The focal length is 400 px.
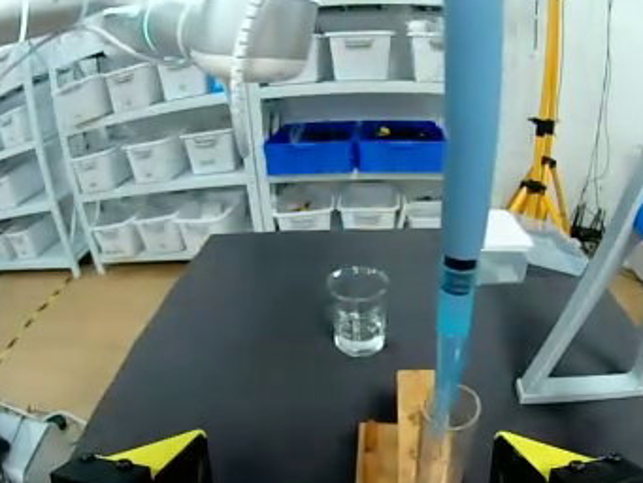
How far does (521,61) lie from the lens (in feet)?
6.33

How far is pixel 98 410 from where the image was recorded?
14.71 inches

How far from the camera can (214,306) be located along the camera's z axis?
1.792 feet

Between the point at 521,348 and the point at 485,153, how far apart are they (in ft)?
1.38

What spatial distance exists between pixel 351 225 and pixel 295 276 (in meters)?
1.40

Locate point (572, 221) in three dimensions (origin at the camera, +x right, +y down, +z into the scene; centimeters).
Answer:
(165.4, -18.4, 227.8)

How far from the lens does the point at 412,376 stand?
0.937 feet

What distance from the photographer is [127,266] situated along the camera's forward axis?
2.35 m

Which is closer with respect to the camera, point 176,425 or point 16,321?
point 176,425

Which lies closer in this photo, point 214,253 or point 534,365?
point 534,365

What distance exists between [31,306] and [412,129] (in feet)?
8.41

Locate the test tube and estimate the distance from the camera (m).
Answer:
(438, 480), 0.136 m

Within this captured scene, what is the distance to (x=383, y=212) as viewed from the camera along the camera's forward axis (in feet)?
6.37

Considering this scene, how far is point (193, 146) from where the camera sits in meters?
1.95

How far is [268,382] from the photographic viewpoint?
0.41 metres

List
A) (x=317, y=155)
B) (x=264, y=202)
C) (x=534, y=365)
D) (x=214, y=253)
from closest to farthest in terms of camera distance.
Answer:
(x=534, y=365), (x=214, y=253), (x=317, y=155), (x=264, y=202)

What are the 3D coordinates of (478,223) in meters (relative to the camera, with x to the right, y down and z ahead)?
(0.032, -0.004, 0.078)

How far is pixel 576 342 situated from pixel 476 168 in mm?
459
